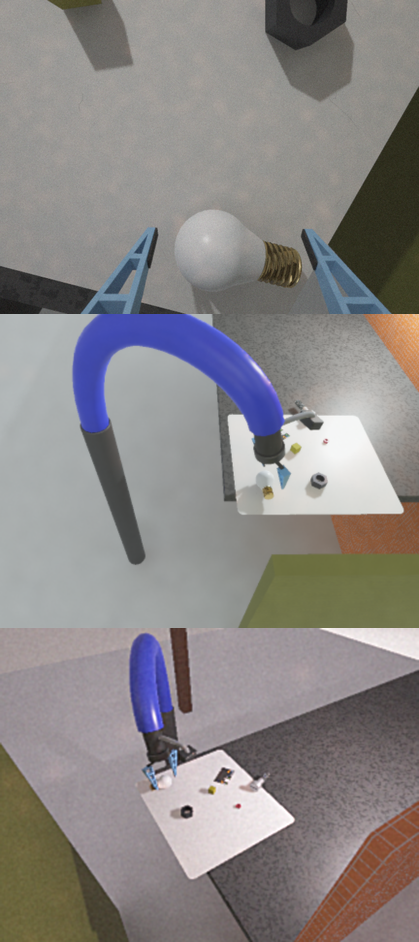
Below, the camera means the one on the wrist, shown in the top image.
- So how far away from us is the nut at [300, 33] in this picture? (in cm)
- The estimated depth of the nut at [300, 33] from the camera is 14.1 cm.
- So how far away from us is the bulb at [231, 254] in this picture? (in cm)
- The estimated depth of the bulb at [231, 254] from the camera is 14.5 cm.
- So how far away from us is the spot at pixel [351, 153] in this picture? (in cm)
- The estimated depth of the spot at pixel [351, 153] from the camera is 18.4 cm.
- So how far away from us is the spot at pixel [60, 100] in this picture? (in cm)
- The estimated depth of the spot at pixel [60, 100] from the camera is 15.8 cm.
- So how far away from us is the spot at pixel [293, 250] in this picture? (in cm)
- The estimated depth of the spot at pixel [293, 250] from the camera is 17.6 cm.
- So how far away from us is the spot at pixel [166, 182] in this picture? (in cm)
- The estimated depth of the spot at pixel [166, 182] from the camera is 17.7 cm.
